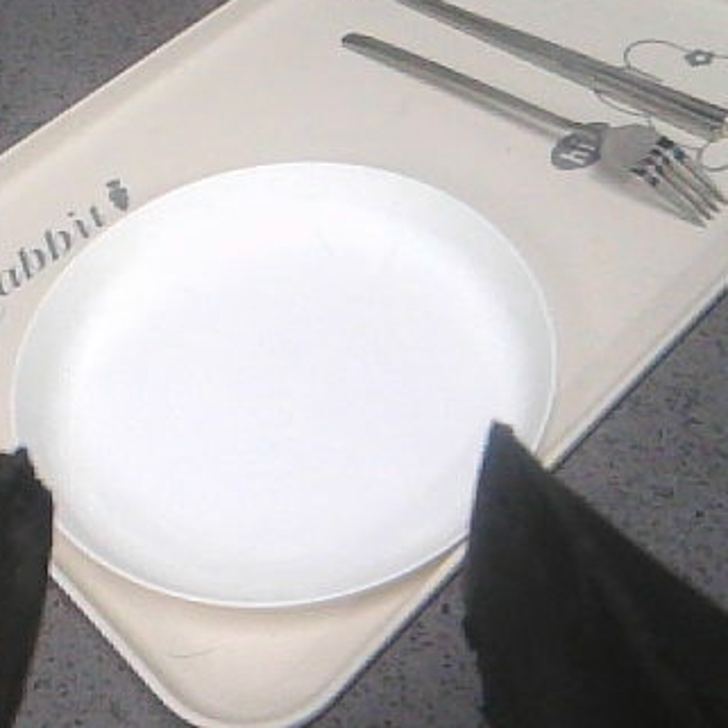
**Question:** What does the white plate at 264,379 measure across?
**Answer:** 7.1 inches

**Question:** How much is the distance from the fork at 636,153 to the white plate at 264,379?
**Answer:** 6.9 inches

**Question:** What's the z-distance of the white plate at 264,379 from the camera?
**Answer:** 15.3 inches

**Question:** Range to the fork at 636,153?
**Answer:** 17.2 inches

